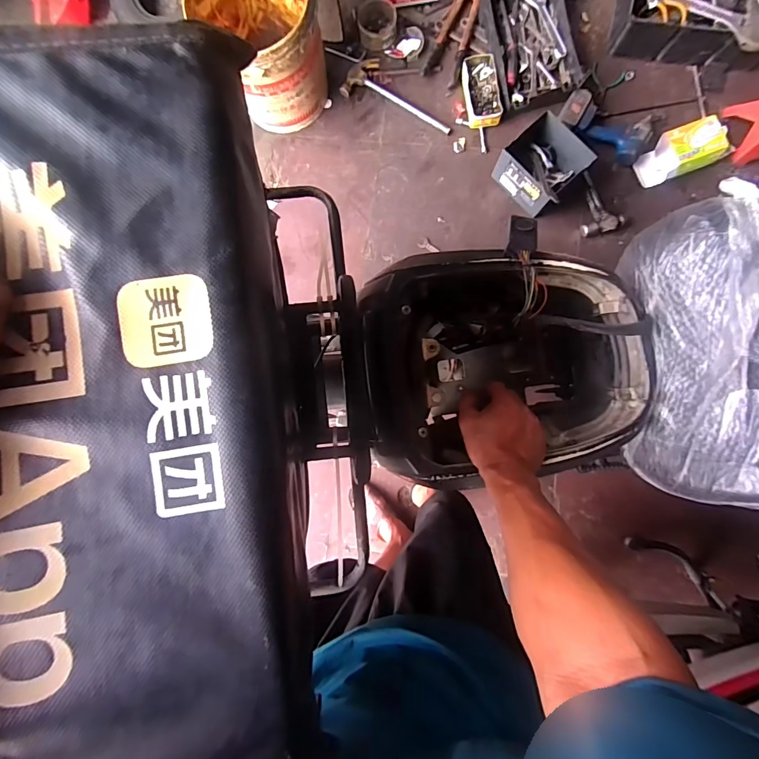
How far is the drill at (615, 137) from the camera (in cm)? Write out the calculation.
Edges: (564, 103), (647, 145)
Real size ~ 26.1 cm
Apparent size = sqrt((647 - 564)**2 + (145 - 103)**2) = 93 px
Focal length ~ 410 px
Distance from the camera = focal length * real size / apparent size = 410 * 26.1 / 93 = 115.1 cm
